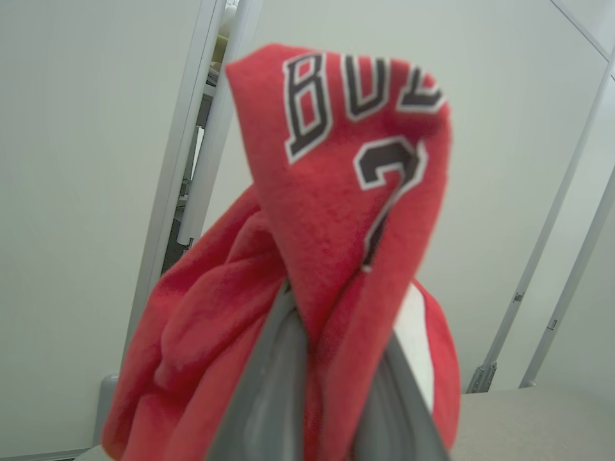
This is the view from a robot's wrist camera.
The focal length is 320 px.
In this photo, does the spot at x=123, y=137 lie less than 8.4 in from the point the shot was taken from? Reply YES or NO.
NO
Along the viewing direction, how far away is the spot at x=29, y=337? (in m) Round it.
0.50 m
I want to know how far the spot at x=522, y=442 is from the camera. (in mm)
432 mm
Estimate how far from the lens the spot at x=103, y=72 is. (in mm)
432 mm
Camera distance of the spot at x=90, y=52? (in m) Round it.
0.42 m
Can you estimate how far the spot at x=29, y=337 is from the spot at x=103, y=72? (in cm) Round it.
42 cm
